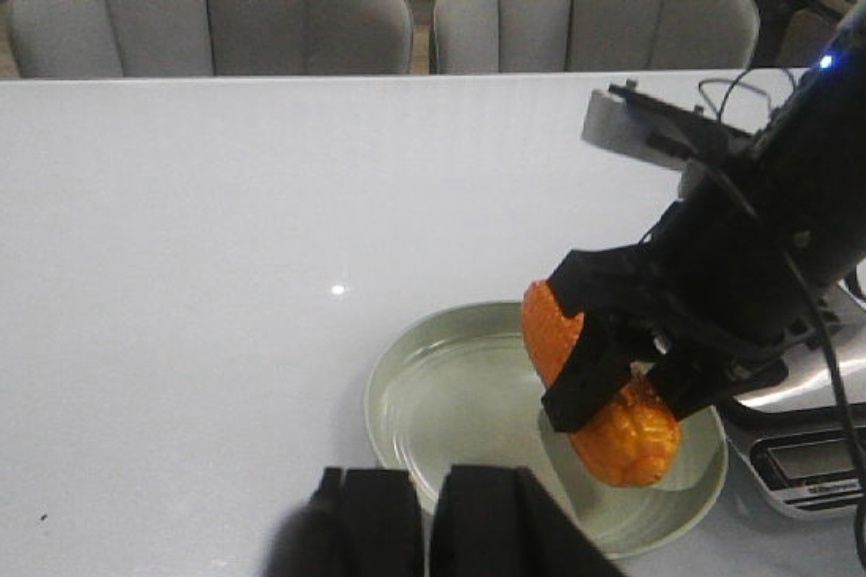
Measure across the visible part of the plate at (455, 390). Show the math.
Actual size ≈ 19.0 cm
Edges: (381, 357), (691, 526)
Size in pixels = √((691 - 381)² + (526 - 357)²) = 353 px
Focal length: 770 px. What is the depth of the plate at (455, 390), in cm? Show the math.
Distance from the camera = focal length × actual size / size in pixels = 770 × 19.0 / 353 = 41.4 cm
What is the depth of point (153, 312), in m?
0.505
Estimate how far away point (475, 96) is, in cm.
83.6
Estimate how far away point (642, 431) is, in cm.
34.1
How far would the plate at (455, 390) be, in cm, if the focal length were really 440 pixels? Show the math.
Distance from the camera = focal length × actual size / size in pixels = 440 × 19.0 / 353 = 23.7 cm
